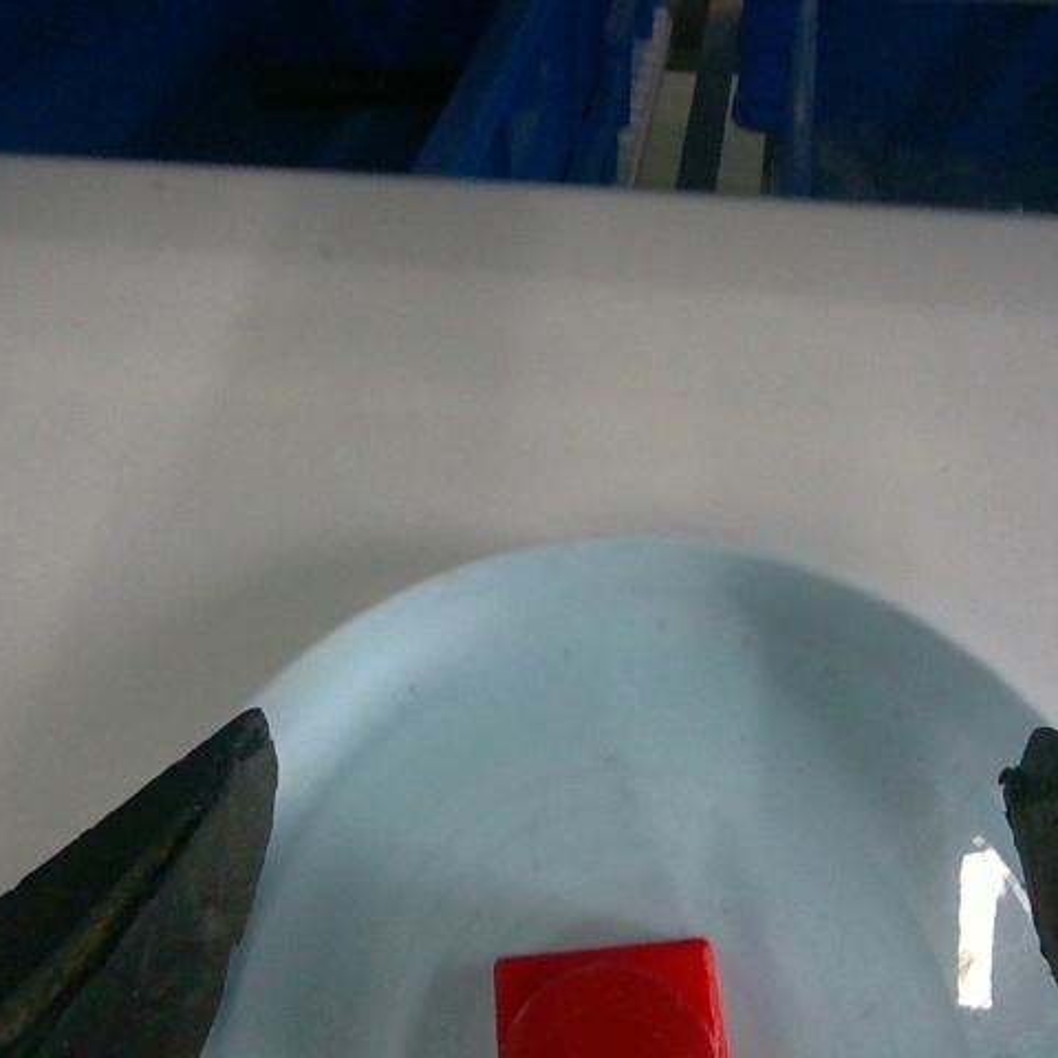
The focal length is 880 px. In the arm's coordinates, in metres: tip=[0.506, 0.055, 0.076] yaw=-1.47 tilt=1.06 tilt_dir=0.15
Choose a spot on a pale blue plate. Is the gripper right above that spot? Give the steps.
Pale blue plate: pixel (618, 739)
Spot straight below the gripper: (646, 864)
Offset right in the image ≈ -0.005 m
Offset up in the image ≈ 0.023 m
Image right, in the arm's axes = (cos(yaw), sin(yaw)) = (cos(-1.47), sin(-1.47)) = (0.101, -0.995)
Image up, in the arm's axes = (-sin(yaw), cos(yaw)) = (0.995, 0.101)
Move = offset right * image right + offset up * image up = -0.005 * (0.101, -0.995) + 0.023 * (0.995, 0.101) = (0.022, 0.007) m
Target = tip + move = (0.506, 0.055) + (0.022, 0.007) = (0.528, 0.062) m
Length of the move = sqrt(0.022^2 + 0.007^2) = 0.023 m
Lined up (within 0.02 m)? 0.023 >= 0.02, so no
